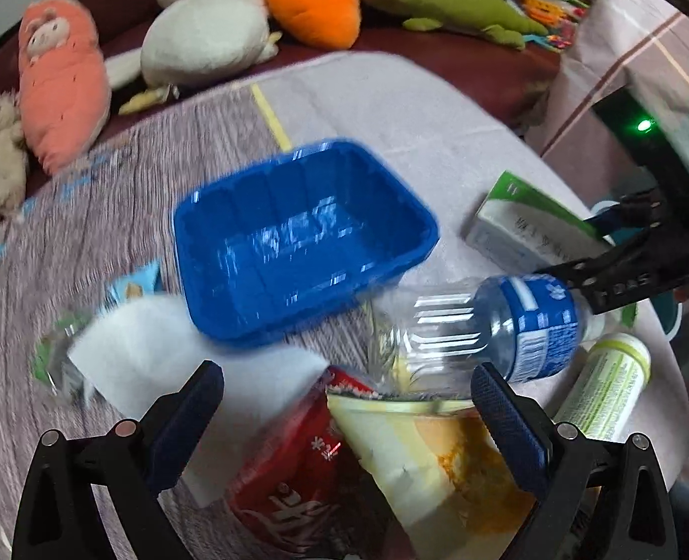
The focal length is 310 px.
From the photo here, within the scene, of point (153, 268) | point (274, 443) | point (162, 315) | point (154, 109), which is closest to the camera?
point (274, 443)

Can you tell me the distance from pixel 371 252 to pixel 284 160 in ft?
0.305

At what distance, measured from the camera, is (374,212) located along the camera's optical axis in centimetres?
22.1

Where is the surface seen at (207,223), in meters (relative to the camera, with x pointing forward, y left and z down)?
(0.204, 0.098, -0.040)

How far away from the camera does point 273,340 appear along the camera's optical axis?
0.176 meters

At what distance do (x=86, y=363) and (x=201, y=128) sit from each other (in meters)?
0.296

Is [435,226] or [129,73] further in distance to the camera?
[129,73]

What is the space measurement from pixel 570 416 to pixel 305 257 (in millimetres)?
209

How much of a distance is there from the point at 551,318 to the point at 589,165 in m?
0.464

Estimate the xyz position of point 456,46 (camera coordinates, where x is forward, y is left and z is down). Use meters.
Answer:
(0.581, -0.286, -0.598)

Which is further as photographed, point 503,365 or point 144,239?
point 144,239

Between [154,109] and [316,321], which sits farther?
[154,109]

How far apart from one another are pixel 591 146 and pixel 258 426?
599 millimetres

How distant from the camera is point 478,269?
0.704ft

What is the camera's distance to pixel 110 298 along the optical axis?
14.9cm

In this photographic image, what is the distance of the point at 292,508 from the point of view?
0.106 meters

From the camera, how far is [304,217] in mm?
241

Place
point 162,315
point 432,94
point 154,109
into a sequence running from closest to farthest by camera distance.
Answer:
point 162,315 < point 432,94 < point 154,109

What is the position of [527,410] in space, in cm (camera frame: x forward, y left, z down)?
(7.2, -5.3, 3.8)

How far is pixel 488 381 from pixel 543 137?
0.546 metres

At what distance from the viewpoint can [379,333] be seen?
0.635 feet

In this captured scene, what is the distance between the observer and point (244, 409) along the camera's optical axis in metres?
0.160

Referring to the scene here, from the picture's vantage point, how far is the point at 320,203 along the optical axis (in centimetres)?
24.3
